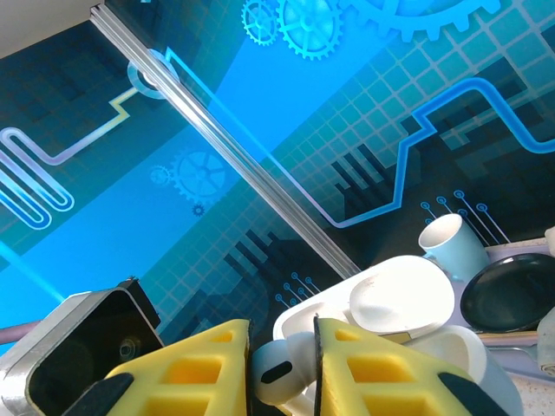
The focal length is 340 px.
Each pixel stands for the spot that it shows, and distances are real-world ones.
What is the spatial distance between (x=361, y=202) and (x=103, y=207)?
567 mm

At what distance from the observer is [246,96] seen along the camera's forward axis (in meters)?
0.754

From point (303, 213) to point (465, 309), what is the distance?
0.478m

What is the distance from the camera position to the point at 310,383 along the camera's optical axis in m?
0.082

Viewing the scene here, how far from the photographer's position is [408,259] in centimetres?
9.1

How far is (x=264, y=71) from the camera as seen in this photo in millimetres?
675

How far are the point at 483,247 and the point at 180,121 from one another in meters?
0.725

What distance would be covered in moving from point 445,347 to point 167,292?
734 mm

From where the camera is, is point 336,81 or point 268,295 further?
point 268,295

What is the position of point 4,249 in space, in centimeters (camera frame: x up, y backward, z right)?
(-7.2, -63.8, -52.0)

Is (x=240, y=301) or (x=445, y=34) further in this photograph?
(x=240, y=301)

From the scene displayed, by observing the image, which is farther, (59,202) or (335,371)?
(59,202)

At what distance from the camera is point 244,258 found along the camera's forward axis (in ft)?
2.780

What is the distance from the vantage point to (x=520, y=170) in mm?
505

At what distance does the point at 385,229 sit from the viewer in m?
0.775

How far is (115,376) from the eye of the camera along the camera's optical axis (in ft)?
0.204

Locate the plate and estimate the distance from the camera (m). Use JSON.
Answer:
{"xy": [512, 295], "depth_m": 0.491}

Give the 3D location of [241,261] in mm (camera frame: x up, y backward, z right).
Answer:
(-123, -842, -92)
